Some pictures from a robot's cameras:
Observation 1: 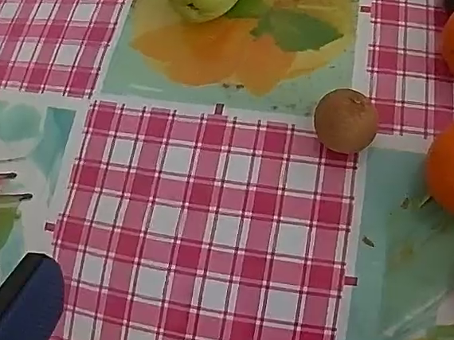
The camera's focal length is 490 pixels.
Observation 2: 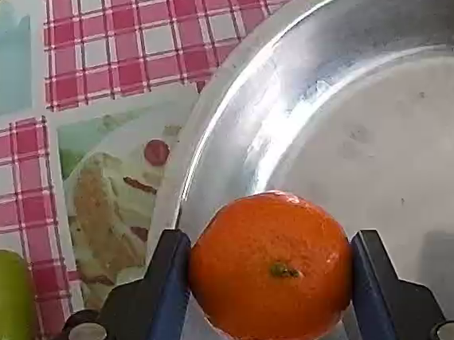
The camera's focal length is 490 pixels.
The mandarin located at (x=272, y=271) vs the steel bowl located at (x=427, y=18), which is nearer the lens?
The mandarin.
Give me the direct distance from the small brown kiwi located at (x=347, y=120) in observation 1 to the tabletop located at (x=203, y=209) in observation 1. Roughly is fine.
7 cm.
